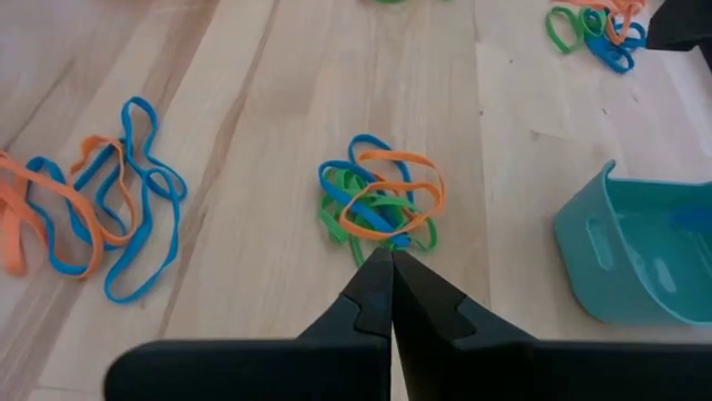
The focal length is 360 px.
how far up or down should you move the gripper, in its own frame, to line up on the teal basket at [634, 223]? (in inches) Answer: 2.3 inches down
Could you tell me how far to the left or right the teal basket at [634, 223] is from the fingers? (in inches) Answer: 8.2 inches to the right
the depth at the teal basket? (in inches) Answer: about 11.1 inches
